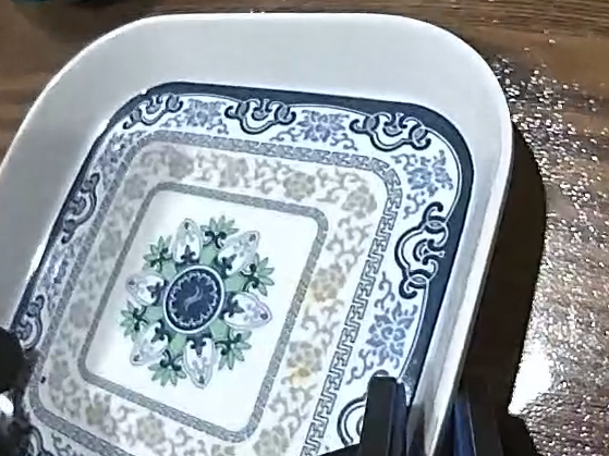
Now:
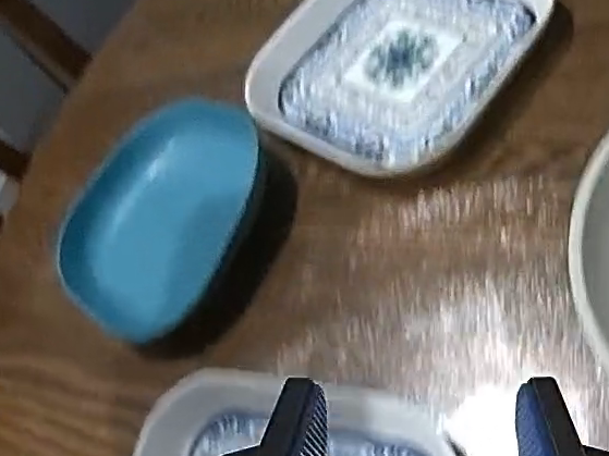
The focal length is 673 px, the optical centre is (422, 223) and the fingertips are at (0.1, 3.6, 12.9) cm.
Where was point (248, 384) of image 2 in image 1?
[192, 24]
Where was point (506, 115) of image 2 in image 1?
out of view
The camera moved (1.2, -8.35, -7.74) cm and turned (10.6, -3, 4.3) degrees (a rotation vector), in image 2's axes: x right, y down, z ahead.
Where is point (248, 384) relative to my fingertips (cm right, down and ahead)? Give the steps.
In image 1: (192, 24)
Lens distortion: too large to triangulate
Depth by eye: about 27.1 cm
Right of the camera: about -7.3 cm
Down from the camera: about 6.8 cm
Offset = (right, down, depth) - fingertips = (-7.3, 6.8, 27.1) - (0.1, 3.6, 12.9) = (-7.4, 3.2, 14.2) cm
Between the fingers? no
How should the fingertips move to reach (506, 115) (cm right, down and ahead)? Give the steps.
In image 1: out of view, so can't triangulate
Depth by eye: about 31.2 cm
Right of the camera = (x - centre x) * depth / focal length = (506 - 422) * 31.2 / 673 = 3.9 cm
Down from the camera = (y - centre y) * depth / focal length = (115 - 223) * 31.2 / 673 = -5.0 cm
Offset = (right, down, depth) - fingertips = (3.9, -5.0, 31.2) - (0.1, 3.6, 12.9) = (3.8, -8.6, 18.3) cm
Between the fingers? no
